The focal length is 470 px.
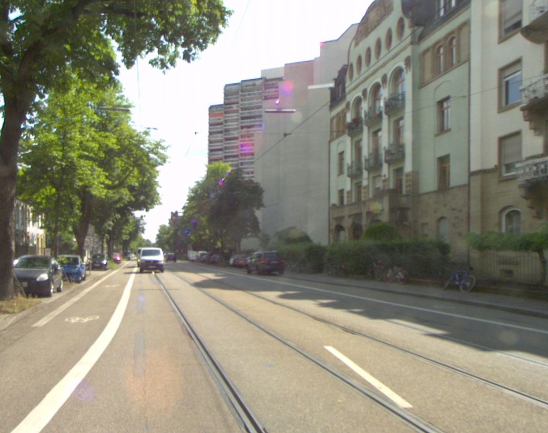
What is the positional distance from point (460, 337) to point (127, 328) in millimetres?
6693

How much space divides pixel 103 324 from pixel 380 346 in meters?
5.86

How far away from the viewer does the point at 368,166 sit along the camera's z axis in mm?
39886

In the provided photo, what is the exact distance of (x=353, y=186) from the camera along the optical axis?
140ft

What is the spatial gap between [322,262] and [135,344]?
28.0 meters

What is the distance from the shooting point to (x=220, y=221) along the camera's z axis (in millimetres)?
59360

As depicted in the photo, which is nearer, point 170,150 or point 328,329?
point 328,329

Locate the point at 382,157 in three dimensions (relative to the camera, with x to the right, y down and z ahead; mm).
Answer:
(7316, -4151, 37847)

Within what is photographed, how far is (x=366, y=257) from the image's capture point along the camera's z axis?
88.9 feet

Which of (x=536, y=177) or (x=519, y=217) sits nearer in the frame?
(x=536, y=177)

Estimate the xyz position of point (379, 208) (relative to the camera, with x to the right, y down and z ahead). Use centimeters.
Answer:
(661, -42, 3459)

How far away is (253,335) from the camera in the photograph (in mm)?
9284

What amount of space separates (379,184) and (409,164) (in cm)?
471

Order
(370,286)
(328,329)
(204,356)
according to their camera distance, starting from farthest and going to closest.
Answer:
(370,286)
(328,329)
(204,356)

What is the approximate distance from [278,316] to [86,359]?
6136 millimetres

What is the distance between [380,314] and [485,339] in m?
3.47

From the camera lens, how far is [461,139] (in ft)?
99.6

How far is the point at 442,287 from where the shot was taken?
68.3 ft

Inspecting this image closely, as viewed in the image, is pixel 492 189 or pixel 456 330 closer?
pixel 456 330

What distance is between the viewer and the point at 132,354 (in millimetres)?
7152

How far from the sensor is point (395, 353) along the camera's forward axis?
8.14m

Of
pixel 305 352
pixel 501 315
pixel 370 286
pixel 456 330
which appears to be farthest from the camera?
pixel 370 286

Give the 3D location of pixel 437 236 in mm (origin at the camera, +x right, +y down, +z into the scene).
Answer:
(9510, 1375, 32048)
